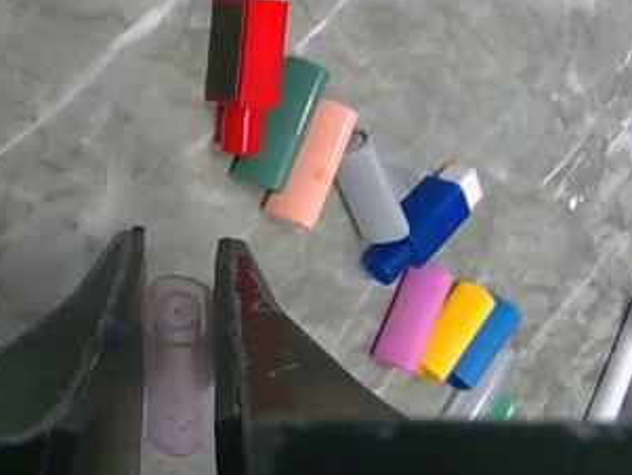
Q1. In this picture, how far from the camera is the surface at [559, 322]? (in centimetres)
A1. Maybe 31.2 cm.

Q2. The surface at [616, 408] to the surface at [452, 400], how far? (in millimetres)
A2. It's about 113 mm.

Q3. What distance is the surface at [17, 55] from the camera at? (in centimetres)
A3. It's 14.6 cm away.

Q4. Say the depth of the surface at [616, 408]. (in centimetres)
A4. Roughly 35.3 cm from the viewpoint.

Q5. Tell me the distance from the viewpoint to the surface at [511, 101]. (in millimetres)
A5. 257 mm.

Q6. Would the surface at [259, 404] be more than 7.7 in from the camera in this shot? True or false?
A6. False

